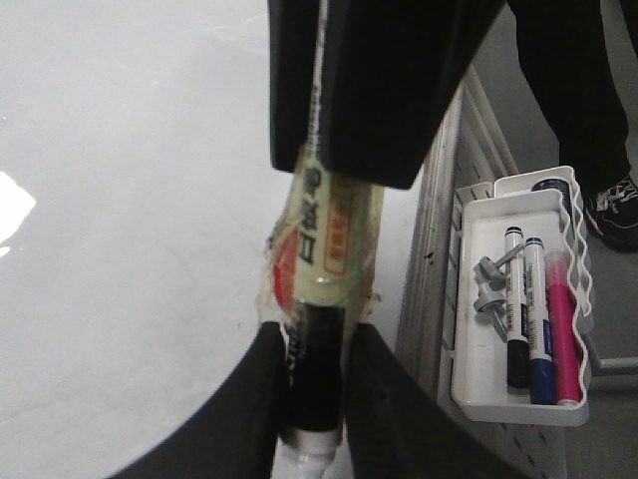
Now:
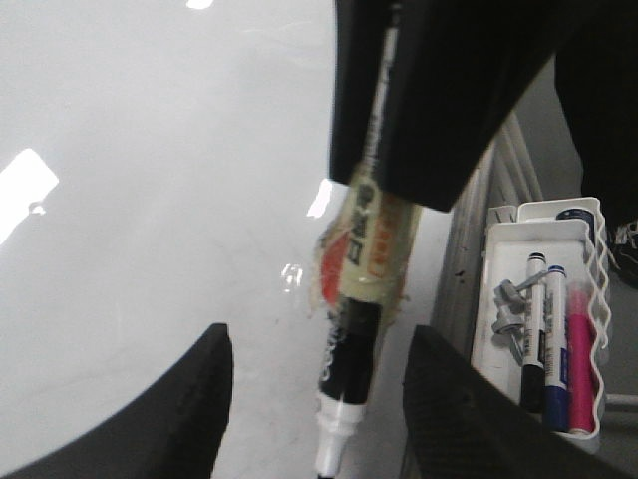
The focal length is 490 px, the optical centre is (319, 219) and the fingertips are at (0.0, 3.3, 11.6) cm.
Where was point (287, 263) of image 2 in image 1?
[248, 263]
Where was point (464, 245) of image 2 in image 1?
[431, 226]
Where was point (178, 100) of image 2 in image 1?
[123, 102]
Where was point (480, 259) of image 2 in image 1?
[449, 238]
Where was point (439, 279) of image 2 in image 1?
[407, 264]
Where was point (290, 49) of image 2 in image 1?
[251, 41]
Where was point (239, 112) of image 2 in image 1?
[190, 109]
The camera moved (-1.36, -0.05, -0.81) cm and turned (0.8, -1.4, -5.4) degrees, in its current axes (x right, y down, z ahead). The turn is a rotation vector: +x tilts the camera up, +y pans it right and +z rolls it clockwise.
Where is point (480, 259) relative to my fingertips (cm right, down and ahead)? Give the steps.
In image 1: (449, 238)
Lens distortion: small
Without the rotation = (449, 238) rotated by (-0.8, 1.4, 5.4) degrees = (459, 258)
Parallax in x = 459 − 480 = -21 px
Pixels from centre = 459 − 319 = 140 px
Depth = (focal length × move right − pixels from centre × move ahead) / parallax = (490 × (-1.36) − 140 × (-0.81)) / (-21) = (-666.4 − (-113.4)) / (-21) = -553 / (-21) = 26.3 cm
Right of the camera = (x − centre x) × depth / focal length = (480 − 319) × 26.3 / 490 = 8.6 cm
Down from the camera = (y − centre y) × depth / focal length = (259 − 219) × 26.3 / 490 = 2.1 cm
Offset = (right, down, depth) − fingertips = (8.6, 2.1, 26.3) − (0.0, 3.3, 11.6) = (8.6, -1.2, 14.7) cm
Between the fingers? no
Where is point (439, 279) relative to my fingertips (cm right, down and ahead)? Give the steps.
In image 1: (407, 264)
Lens distortion: small
Without the rotation = (407, 264) rotated by (-0.8, 1.4, 5.4) degrees = (415, 280)
Parallax in x = 415 − 439 = -24 px
Pixels from centre = 415 − 319 = 96 px
Depth = (focal length × move right − pixels from centre × move ahead) / parallax = (490 × (-1.36) − 96 × (-0.81)) / (-24) = (-666.4 − (-77.76)) / (-24) = -588.64 / (-24) = 24.5 cm
Right of the camera = (x − centre x) × depth / focal length = (439 − 319) × 24.5 / 490 = 6.0 cm
Down from the camera = (y − centre y) × depth / focal length = (279 − 219) × 24.5 / 490 = 3.0 cm
Offset = (right, down, depth) − fingertips = (6.0, 3.0, 24.5) − (0.0, 3.3, 11.6) = (6.0, -0.3, 12.9) cm
Between the fingers? no
